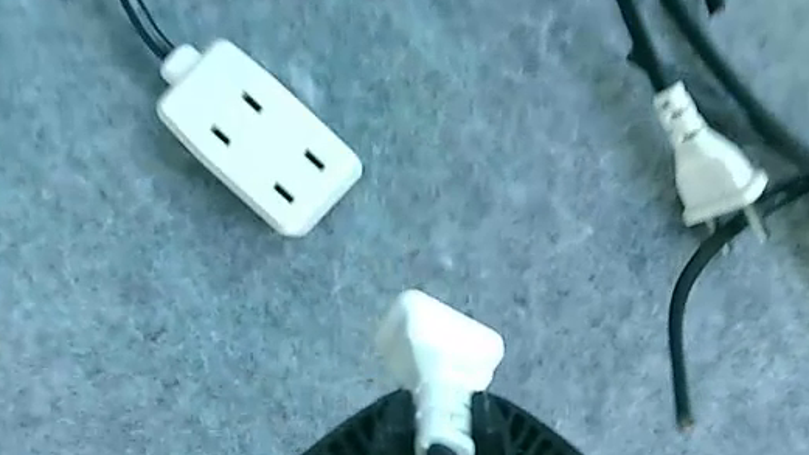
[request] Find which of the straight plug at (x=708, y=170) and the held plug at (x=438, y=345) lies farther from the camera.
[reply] The straight plug, it's more distant.
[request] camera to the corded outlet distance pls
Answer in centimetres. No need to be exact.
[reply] Estimated at 18 cm.
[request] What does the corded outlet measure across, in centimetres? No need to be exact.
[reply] The corded outlet: about 3 cm.
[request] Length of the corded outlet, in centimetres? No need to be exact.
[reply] I make the corded outlet about 6 cm.
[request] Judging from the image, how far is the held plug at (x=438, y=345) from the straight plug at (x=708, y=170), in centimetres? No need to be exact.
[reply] About 11 cm.
